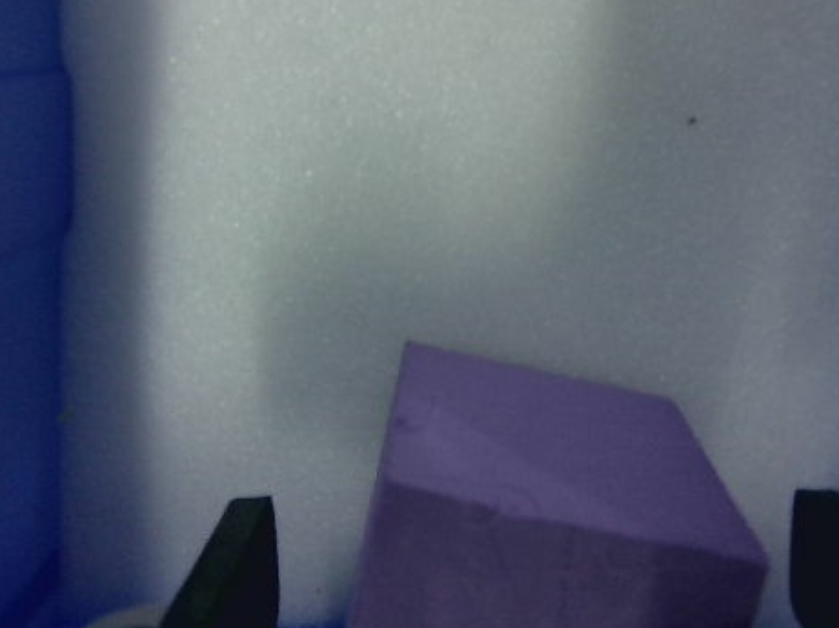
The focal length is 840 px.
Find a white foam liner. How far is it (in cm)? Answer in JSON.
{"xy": [475, 101], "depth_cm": 17.0}
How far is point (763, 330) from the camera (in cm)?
17.9
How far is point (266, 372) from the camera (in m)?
0.180
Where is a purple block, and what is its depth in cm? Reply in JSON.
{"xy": [557, 501], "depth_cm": 12.9}
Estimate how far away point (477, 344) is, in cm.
17.9
